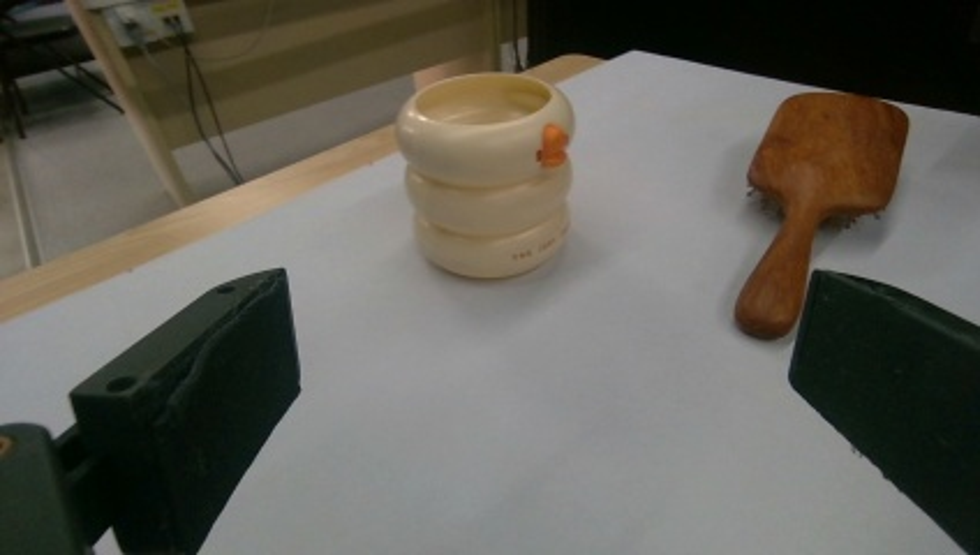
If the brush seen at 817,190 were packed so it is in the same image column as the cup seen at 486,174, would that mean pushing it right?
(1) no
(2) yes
1
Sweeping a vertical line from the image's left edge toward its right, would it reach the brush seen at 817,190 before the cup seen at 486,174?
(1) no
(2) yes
1
